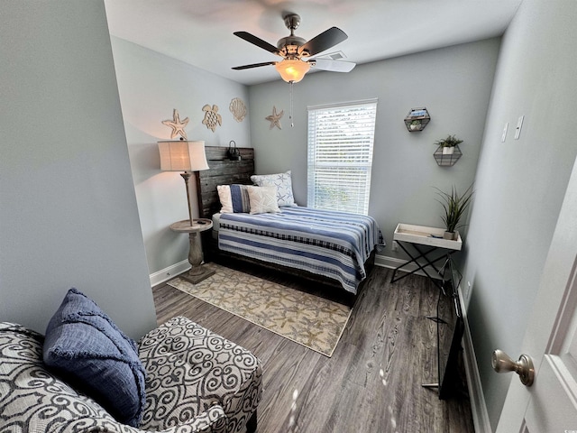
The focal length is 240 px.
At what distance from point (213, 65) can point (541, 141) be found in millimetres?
3174

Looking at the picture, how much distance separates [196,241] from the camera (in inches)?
115

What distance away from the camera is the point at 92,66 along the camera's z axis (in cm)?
111

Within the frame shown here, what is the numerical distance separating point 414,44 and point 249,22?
166 cm

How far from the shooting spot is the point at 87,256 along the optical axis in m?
1.19

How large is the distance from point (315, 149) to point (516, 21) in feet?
7.25

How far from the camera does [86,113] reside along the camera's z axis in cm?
111

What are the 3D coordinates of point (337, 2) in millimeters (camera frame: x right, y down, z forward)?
(359, -1564, 1740)

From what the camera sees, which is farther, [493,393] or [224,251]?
[224,251]

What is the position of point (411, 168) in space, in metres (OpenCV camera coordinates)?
(1.49, -0.58, 2.88)

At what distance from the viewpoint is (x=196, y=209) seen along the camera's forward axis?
3.24 metres

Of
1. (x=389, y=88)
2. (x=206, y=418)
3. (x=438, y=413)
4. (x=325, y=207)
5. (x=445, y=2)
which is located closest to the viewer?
(x=206, y=418)

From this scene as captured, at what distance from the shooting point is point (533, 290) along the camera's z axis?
37.2 inches

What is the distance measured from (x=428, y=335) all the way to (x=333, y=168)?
7.47 feet

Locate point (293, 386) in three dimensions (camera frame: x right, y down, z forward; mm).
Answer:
(32, 1099, 1541)

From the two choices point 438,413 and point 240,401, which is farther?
point 438,413

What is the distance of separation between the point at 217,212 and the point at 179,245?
0.66 meters

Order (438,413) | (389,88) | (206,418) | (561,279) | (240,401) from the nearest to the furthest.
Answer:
(561,279), (206,418), (240,401), (438,413), (389,88)

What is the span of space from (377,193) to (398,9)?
1866 millimetres

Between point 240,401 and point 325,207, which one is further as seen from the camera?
point 325,207

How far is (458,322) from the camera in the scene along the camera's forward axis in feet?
4.32

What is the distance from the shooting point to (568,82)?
36.3 inches

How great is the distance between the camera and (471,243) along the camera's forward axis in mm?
2238
